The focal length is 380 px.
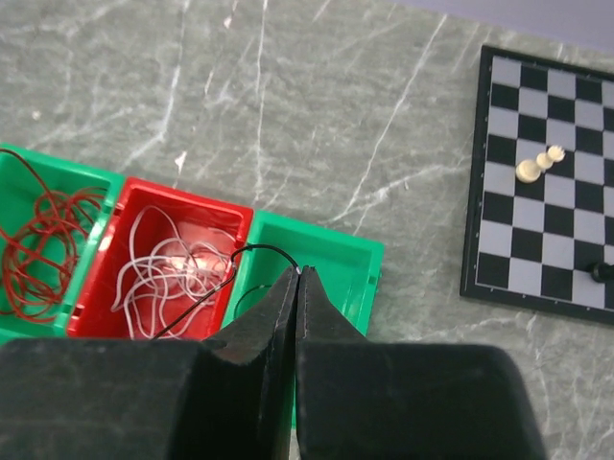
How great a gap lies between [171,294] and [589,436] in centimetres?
45.6

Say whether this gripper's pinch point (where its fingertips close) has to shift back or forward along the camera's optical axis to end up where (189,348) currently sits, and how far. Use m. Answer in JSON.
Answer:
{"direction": "back", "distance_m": 0.115}

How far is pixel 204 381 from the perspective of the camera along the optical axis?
0.121ft

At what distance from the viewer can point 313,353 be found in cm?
3.4

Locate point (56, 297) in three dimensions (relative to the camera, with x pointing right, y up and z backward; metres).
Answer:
(-0.258, -0.069, -0.373)

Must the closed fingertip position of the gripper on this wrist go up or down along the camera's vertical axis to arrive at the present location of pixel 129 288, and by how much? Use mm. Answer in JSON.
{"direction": "down", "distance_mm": 41}

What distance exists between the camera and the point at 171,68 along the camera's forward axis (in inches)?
17.97

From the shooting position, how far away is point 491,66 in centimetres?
46.2

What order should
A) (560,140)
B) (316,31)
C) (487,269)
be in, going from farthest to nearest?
(316,31) → (560,140) → (487,269)

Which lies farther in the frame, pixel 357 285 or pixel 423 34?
pixel 423 34

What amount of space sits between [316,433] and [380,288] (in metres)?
0.390

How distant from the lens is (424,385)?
32 mm

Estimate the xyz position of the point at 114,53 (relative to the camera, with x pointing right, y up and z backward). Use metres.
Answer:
(-0.244, 0.214, -0.456)

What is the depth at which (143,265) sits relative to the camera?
360mm

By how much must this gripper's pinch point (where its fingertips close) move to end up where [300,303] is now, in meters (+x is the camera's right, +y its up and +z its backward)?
(0.002, -0.002, 0.046)

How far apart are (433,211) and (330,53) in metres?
0.237

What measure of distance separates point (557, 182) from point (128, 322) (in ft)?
1.621

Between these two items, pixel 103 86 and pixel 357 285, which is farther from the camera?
pixel 103 86

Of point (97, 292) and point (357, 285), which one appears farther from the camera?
point (357, 285)

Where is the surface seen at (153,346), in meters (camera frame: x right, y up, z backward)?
(-0.015, -0.011, -0.034)

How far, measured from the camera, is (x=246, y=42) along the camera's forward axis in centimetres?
47.2

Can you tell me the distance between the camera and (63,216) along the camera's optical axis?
38.2cm

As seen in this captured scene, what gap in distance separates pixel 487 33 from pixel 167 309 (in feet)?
1.725

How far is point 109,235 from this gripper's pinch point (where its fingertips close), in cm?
24.6

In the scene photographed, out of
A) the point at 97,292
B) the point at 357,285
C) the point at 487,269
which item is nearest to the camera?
the point at 97,292

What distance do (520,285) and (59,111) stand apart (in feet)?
1.814

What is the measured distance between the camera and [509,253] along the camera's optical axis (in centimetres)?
40.7
